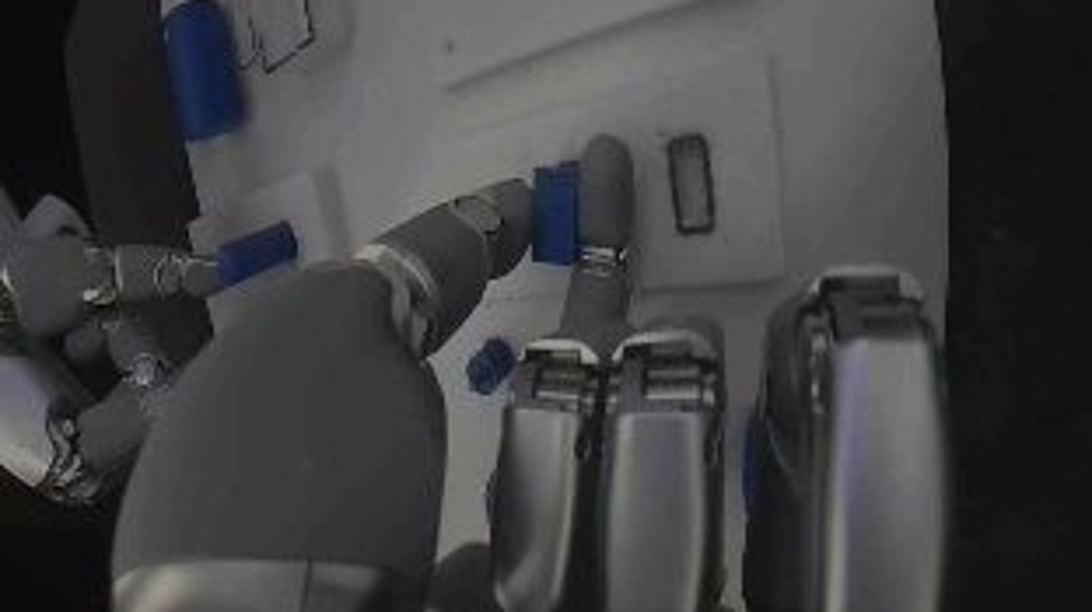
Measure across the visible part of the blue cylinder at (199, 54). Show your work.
Actual size: about 5.8 cm
Edges: (191, 1), (213, 136)
Size in the image = sqrt((213 - 191)^2 + (136 - 1)^2) = 137 px
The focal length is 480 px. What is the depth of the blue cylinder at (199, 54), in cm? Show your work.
Distance = focal length * actual size / size in the image = 480 * 5.8 / 137 = 20.3 cm
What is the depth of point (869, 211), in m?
0.104
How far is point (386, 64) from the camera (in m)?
0.177
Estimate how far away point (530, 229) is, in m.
0.126
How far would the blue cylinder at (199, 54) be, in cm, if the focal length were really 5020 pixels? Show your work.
Distance = focal length * actual size / size in the image = 5020 * 5.8 / 137 = 212.5 cm
